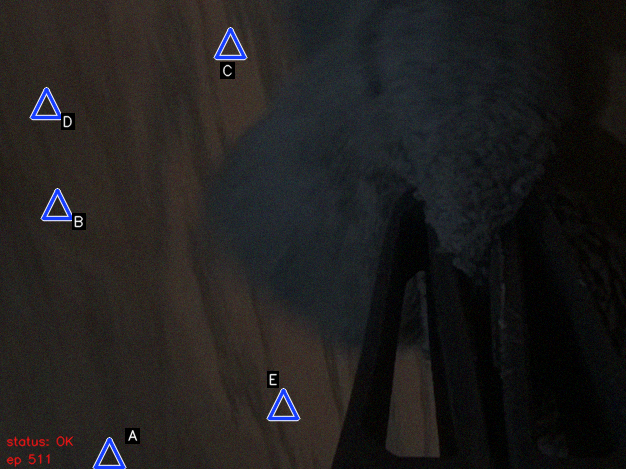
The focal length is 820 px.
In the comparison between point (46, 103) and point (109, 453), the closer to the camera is point (46, 103).
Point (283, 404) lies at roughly 0.292 m from the camera.
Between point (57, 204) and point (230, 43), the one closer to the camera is point (230, 43).
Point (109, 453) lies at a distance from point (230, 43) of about 0.261 m.
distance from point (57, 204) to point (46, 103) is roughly 0.046 m
